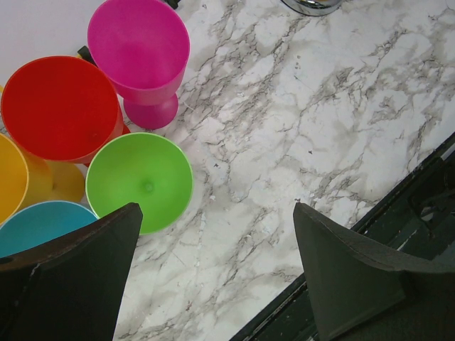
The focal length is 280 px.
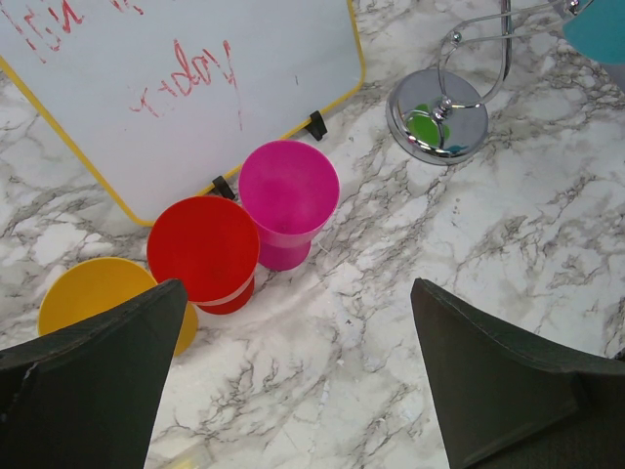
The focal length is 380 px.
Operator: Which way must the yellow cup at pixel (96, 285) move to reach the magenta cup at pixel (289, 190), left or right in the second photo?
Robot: right
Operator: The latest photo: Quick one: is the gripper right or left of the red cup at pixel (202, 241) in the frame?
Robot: right
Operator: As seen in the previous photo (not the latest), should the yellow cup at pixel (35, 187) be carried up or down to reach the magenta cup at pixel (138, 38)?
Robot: up
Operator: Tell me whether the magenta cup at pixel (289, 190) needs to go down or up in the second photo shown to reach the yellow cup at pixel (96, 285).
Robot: down
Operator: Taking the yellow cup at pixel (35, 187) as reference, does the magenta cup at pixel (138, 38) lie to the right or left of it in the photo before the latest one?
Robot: right
